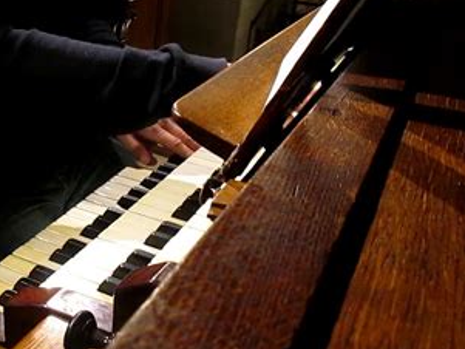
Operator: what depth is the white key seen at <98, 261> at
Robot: 103.8 centimeters
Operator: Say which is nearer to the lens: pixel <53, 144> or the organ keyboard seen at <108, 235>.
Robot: The organ keyboard seen at <108, 235>
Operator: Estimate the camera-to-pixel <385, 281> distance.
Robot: 57.2 centimeters
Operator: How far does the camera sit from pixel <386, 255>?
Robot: 59.1 centimeters
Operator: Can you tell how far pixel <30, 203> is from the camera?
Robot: 138.0 centimeters
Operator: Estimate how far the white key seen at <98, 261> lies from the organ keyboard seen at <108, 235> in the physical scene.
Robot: 8.0 centimeters
